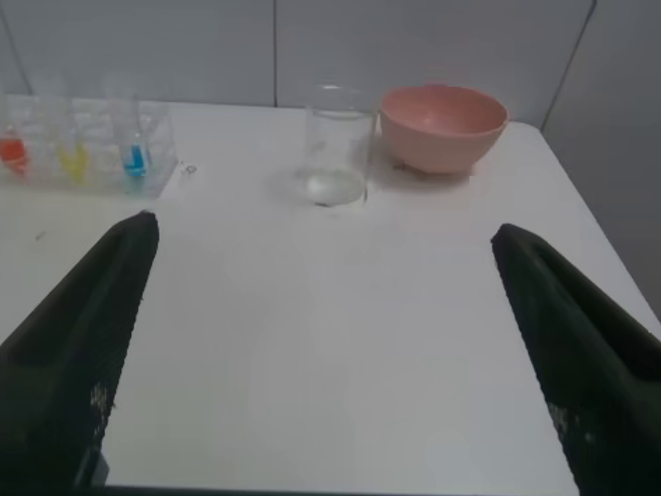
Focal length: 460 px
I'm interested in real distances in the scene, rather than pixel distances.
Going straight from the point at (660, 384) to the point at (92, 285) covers 10.4 cm.
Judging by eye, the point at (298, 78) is 66.4 cm from the camera.
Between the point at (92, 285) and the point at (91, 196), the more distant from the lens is the point at (91, 196).
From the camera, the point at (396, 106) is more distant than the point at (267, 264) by 16.0 cm.
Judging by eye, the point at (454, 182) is 56.0 cm from the camera.
